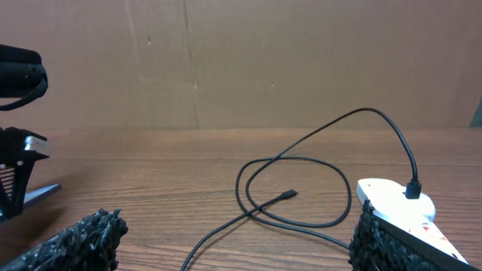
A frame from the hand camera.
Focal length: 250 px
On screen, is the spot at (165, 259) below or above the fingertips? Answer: below
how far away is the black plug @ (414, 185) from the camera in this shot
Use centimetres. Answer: 28.0 centimeters
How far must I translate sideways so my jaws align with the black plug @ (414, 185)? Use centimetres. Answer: 20.2 centimeters to the right
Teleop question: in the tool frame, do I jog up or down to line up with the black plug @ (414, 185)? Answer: down
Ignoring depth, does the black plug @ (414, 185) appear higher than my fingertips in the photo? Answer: yes
